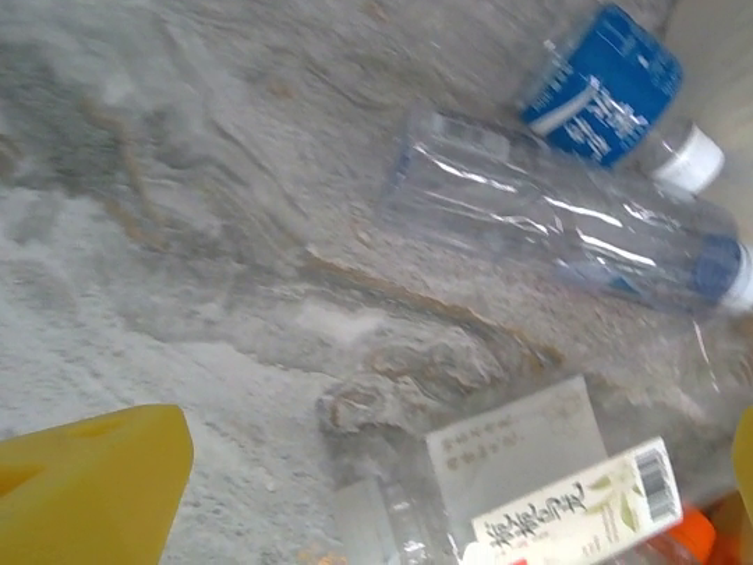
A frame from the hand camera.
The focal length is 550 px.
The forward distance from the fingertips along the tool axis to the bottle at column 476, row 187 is 13.7 centimeters.
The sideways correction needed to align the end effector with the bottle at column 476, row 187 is 0.6 centimeters right.
